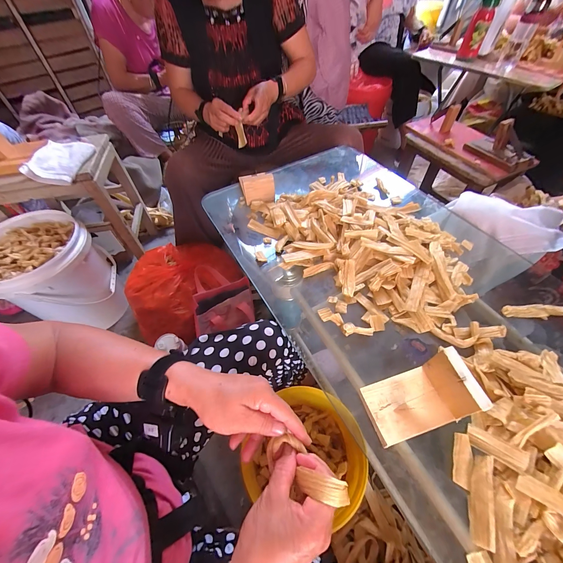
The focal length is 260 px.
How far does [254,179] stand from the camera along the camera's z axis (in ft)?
1.98

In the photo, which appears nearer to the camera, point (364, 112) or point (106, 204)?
point (106, 204)

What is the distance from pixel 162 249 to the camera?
92.0 centimetres

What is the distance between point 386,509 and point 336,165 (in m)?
0.92

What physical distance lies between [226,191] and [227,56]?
0.46 m

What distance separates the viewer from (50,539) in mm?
181

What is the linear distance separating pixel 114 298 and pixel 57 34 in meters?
1.41

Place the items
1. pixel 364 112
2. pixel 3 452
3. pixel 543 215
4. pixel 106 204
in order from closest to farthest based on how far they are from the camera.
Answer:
pixel 3 452 < pixel 543 215 < pixel 106 204 < pixel 364 112

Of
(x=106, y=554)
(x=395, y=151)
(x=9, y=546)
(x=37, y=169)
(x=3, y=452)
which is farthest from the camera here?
(x=395, y=151)

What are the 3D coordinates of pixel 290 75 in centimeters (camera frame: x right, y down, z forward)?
(2.6, -63.1, 79.1)

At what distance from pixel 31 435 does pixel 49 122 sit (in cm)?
173.4

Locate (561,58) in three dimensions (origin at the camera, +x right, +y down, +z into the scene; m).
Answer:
(1.177, -0.937, 1.083)

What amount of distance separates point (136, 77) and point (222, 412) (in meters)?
1.54

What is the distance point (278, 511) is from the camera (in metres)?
0.24

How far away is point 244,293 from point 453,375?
526 millimetres

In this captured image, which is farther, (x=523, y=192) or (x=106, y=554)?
(x=523, y=192)

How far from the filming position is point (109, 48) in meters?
1.12

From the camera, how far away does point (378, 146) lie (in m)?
1.76

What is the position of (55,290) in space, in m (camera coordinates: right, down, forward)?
(-0.638, 0.024, 0.727)

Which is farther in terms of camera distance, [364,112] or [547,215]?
[364,112]

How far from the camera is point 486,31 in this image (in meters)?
1.11

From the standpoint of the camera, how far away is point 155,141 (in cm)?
133.0

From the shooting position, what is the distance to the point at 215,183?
80.9cm
